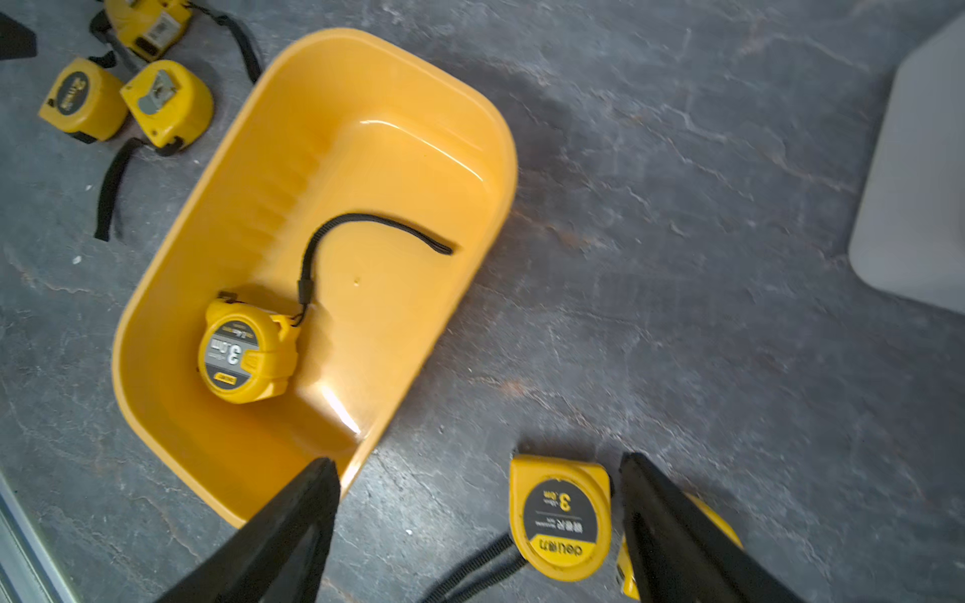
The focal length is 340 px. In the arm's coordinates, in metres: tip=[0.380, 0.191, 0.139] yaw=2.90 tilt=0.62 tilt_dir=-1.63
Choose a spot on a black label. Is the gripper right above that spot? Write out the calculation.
Black label: at (75, 93)
Going straight down, the gripper lands at: (502, 404)
Gap right in the image: about -0.344 m
Gap up in the image: about 0.222 m
Image right, in the arm's axes = (cos(yaw), sin(yaw)) = (cos(2.90), sin(2.90)) = (-0.971, 0.239)
Image up, in the arm's axes = (-sin(yaw), cos(yaw)) = (-0.239, -0.971)
Move = gap right * image right + gap up * image up = -0.344 * (-0.971, 0.239) + 0.222 * (-0.239, -0.971) = (0.281, -0.298) m
New position = tip + move = (0.380, 0.191) + (0.281, -0.298) = (0.661, -0.107) m
Distance to move = sqrt(0.281^2 + (-0.298)^2) = 0.410 m
Lined up (within 0.02 m)? 0.410 >= 0.02, so no
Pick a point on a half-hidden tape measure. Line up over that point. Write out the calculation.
Half-hidden tape measure: at (246, 353)
Going straight down, the gripper lands at: (502, 404)
Gap right in the image: about -0.162 m
Gap up in the image: about 0.030 m
Image right, in the arm's axes = (cos(yaw), sin(yaw)) = (cos(2.90), sin(2.90)) = (-0.971, 0.239)
Image up, in the arm's axes = (-sin(yaw), cos(yaw)) = (-0.239, -0.971)
Move = gap right * image right + gap up * image up = -0.162 * (-0.971, 0.239) + 0.030 * (-0.239, -0.971) = (0.150, -0.068) m
New position = tip + move = (0.380, 0.191) + (0.150, -0.068) = (0.530, 0.123) m
Distance to move = sqrt(0.150^2 + (-0.068)^2) = 0.165 m
Lined up before the move (within 0.02 m)? 0.165 >= 0.02, so no
